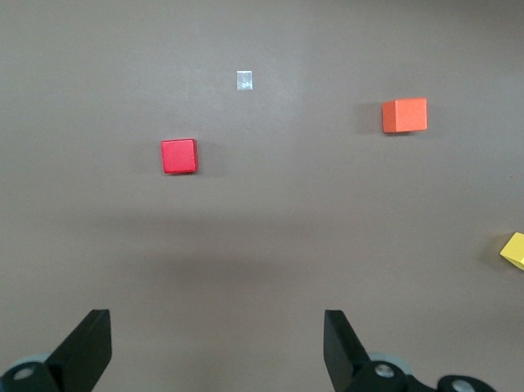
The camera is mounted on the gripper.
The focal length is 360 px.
The red block at [178, 153] measures 0.051 metres across.
Seen from the camera, the red block at [178, 153] lies at a depth of 0.536 metres.
